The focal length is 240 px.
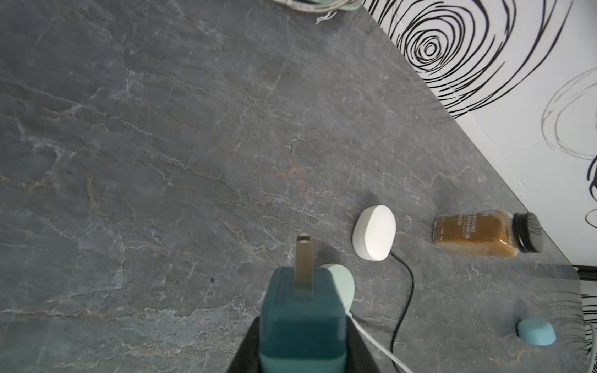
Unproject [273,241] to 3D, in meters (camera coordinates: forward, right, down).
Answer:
(0.222, -0.023, 0.048)

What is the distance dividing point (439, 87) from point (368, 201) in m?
0.31

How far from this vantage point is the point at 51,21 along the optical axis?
0.557 feet

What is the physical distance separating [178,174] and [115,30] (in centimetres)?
11.6

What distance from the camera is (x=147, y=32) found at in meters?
0.20

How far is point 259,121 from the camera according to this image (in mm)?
237

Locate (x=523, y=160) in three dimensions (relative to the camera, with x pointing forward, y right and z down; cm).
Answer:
(49.3, 47.0, -5.1)

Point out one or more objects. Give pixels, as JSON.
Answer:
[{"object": "teal plug adapter", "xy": [301, 303]}]

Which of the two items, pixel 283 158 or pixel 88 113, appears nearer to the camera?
pixel 88 113

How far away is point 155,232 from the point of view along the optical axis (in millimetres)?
178

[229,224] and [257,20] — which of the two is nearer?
[229,224]

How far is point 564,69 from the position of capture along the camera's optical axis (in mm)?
362

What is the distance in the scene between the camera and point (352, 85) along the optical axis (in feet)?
1.04

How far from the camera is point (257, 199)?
221mm

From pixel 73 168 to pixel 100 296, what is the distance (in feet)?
0.27

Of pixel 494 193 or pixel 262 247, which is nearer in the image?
pixel 262 247

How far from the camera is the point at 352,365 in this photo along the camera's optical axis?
2.66 inches

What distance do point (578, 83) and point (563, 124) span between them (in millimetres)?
76
